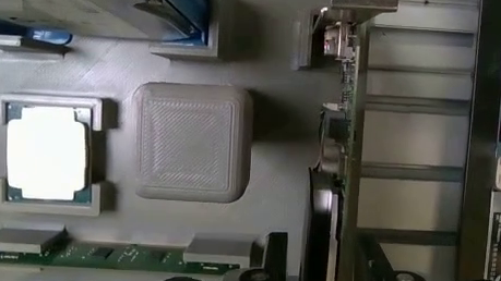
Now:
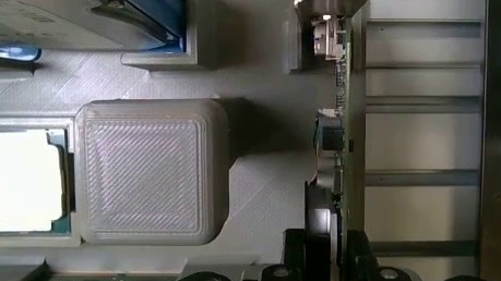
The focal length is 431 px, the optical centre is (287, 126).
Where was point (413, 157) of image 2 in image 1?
[404, 153]
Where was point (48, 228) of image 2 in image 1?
[70, 197]
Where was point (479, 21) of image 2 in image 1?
[472, 32]
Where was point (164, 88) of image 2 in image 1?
[184, 76]
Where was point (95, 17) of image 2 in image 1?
[134, 11]
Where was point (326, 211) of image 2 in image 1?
[329, 193]
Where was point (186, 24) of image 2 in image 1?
[209, 20]
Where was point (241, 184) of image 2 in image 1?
hidden
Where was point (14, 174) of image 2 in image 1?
[43, 147]
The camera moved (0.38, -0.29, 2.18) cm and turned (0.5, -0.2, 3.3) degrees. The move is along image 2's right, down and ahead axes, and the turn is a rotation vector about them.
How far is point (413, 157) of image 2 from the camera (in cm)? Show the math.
Match in image 1: (404, 153)
Lens distortion: small
With the camera's turn undone = (404, 153) rotated by (-0.5, 0.2, -3.3) degrees = (407, 150)
Shift in y = 150 - 157 = -7 px, too small to triangulate
Estimated depth: about 23.1 cm
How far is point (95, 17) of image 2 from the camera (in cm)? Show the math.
Match in image 1: (134, 11)
Lens distortion: small
With the camera's turn undone = (134, 11) rotated by (-0.5, 0.2, -3.3) degrees = (130, 24)
Shift in x = 130 - 95 = 35 px
Pixels from centre = 130 - 287 = -157 px
Depth = (focal length * move right - pixels from centre * move ahead) / shift = (431 * 0.38 - (-157) * 2.18) / 35 = (163.78 - (-342.26)) / 35 = 506.04 / 35 = 14.5 cm
